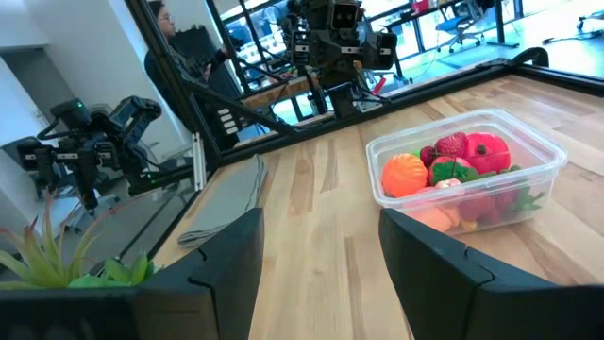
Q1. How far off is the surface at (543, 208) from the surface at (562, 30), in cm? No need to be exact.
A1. 445

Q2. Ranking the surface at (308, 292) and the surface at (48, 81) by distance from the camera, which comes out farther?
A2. surface at (48, 81)

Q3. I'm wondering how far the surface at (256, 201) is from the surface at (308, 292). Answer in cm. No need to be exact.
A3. 24

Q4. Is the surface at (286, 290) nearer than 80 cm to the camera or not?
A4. Yep

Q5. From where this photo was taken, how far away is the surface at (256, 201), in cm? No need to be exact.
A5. 53

